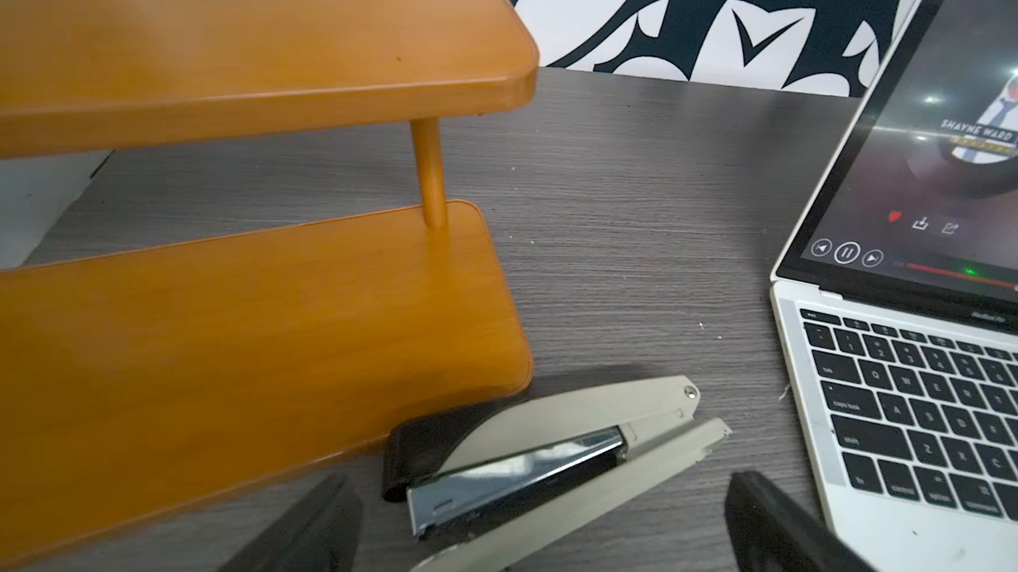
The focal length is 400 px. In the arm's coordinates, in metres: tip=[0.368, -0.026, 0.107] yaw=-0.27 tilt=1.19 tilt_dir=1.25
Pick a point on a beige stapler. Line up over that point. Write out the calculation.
Beige stapler: at (547, 471)
Spot straight below the gripper: (515, 543)
Error right in the image ~ 0.013 m
Error up in the image ~ 0.024 m
Image right, in the arm's axes = (cos(yaw), sin(yaw)) = (cos(-0.27), sin(-0.27)) = (0.964, -0.267)
Image up, in the arm's axes = (-sin(yaw), cos(yaw)) = (0.267, 0.964)
Move = error right * image right + error up * image up = 0.013 * (0.964, -0.267) + 0.024 * (0.267, 0.964) = (0.019, 0.020) m
New position = tip + move = (0.368, -0.026) + (0.019, 0.020) = (0.387, -0.006) m
Length of the move = sqrt(0.019**2 + 0.020**2) = 0.028 m
Lined up to begin with (within 0.02 m)? 0.028 >= 0.02, so no
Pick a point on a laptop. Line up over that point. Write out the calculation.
Laptop: at (939, 422)
Spot straight below the gripper: (515, 543)
Error right in the image ~ 0.242 m
Error up in the image ~ 0.062 m
Image right, in the arm's axes = (cos(yaw), sin(yaw)) = (cos(-0.27), sin(-0.27)) = (0.964, -0.267)
Image up, in the arm's axes = (-sin(yaw), cos(yaw)) = (0.267, 0.964)
Move = error right * image right + error up * image up = 0.242 * (0.964, -0.267) + 0.062 * (0.267, 0.964) = (0.250, -0.005) m
New position = tip + move = (0.368, -0.026) + (0.250, -0.005) = (0.618, -0.031) m
Length of the move = sqrt(0.250**2 + (-0.005)**2) = 0.250 m
Lined up to begin with (within 0.02 m)? 0.250 >= 0.02, so no
